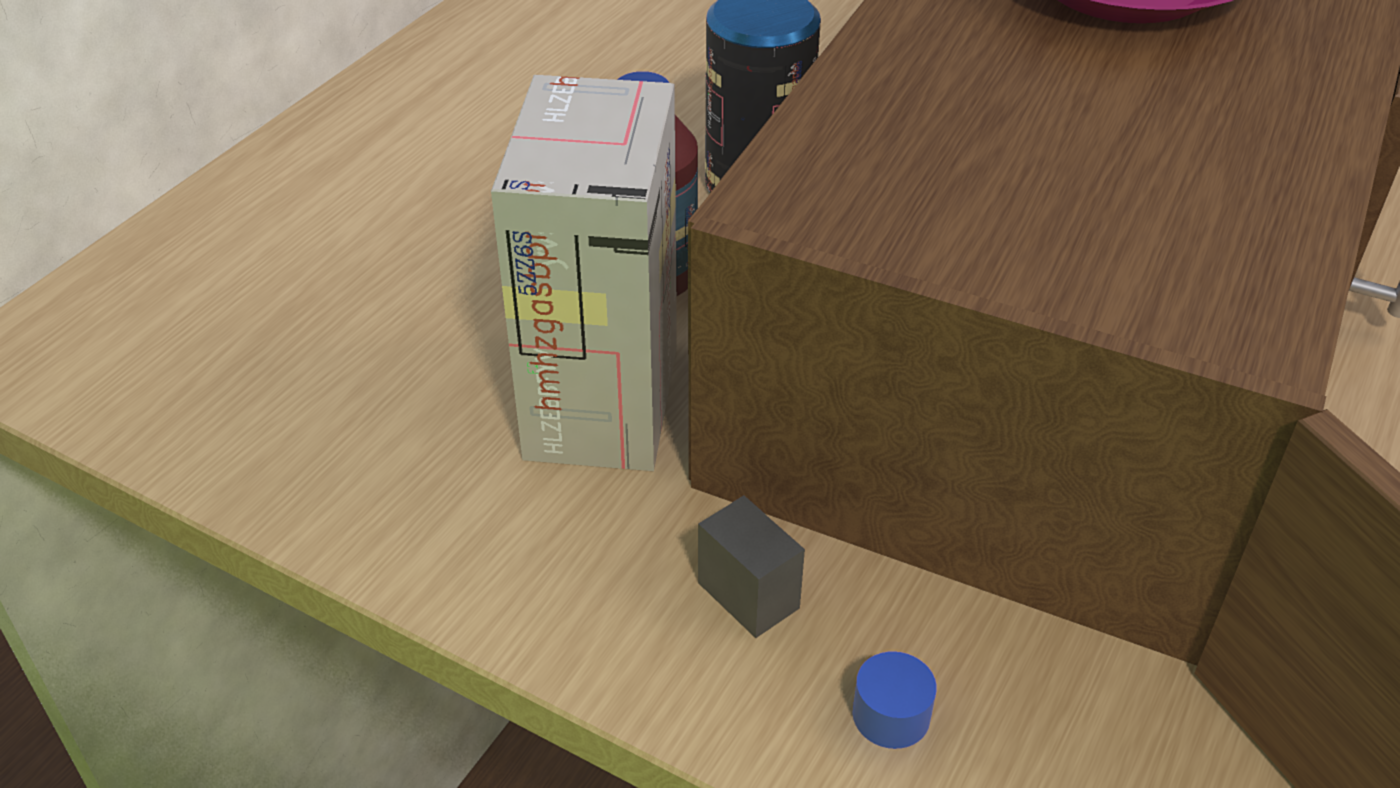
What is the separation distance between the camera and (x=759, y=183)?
2.075 feet

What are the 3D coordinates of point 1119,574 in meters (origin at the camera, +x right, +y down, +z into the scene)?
(0.184, 0.079, 0.628)

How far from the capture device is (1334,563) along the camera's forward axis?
1.749ft

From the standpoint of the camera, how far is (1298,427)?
1.734 feet

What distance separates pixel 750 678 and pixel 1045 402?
17.9 centimetres

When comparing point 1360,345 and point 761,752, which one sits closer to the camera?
point 761,752

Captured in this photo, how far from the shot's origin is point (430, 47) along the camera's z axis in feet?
3.377

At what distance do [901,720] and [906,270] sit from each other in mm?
187

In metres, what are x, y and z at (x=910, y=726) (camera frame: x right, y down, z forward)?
(0.088, 0.139, 0.601)

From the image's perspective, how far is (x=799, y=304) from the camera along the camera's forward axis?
1.997ft

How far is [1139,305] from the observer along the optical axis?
0.573 meters

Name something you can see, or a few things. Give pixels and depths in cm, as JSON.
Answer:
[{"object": "box", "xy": [590, 268], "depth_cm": 64.0}]

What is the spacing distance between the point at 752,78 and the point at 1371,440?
1.266 ft

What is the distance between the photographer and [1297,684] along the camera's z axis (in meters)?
0.574

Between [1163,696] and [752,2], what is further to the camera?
[752,2]

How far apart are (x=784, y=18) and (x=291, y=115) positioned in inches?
14.01

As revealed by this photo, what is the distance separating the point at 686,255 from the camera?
815 mm
